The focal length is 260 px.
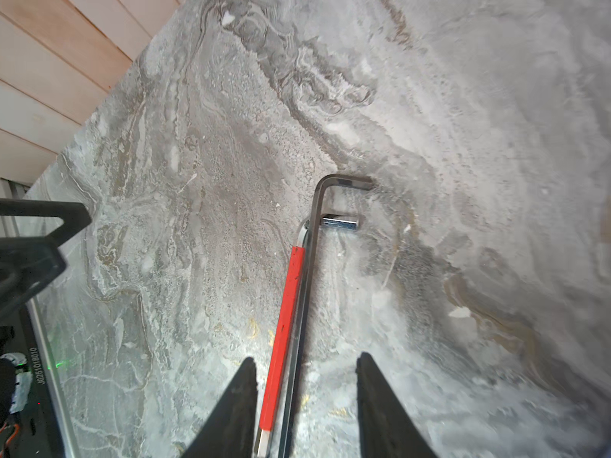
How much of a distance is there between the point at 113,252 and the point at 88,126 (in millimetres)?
202

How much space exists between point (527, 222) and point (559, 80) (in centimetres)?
10.2

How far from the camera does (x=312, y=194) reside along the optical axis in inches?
8.89

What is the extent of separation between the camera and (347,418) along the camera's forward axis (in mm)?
180

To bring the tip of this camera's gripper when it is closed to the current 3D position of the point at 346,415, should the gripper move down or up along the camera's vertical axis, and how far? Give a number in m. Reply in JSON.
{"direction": "down", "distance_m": 0.073}

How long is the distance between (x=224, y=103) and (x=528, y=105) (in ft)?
0.91

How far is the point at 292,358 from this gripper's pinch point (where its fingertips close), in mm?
115

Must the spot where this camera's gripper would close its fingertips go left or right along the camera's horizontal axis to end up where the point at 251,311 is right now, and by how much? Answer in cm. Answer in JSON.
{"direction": "left", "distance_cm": 4.5}

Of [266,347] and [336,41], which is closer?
[266,347]

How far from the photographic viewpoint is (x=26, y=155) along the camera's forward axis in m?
0.41

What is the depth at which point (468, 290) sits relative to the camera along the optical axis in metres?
0.17

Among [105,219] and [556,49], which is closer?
[556,49]

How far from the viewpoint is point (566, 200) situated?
6.62 inches

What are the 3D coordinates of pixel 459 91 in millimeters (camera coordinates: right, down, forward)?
(123, -104, 205)

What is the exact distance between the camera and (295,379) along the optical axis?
19.4 centimetres

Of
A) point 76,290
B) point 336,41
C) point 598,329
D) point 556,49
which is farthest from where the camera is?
point 76,290

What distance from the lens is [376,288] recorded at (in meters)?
0.19

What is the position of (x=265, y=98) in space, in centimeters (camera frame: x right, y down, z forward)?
(-4.3, -12.9, 26.8)

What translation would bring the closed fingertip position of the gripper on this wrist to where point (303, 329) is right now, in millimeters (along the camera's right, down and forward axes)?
(0, 24, 105)

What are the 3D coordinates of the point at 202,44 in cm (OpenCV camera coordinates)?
(-13.2, -22.2, 32.1)

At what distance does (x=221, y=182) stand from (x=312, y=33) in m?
0.17

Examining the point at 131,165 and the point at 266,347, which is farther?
the point at 131,165

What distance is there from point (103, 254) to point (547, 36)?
0.46 meters

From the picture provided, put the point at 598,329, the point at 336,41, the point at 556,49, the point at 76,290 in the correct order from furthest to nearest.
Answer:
1. the point at 76,290
2. the point at 336,41
3. the point at 556,49
4. the point at 598,329

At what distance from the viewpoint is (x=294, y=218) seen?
227 mm

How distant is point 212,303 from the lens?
23.3 centimetres
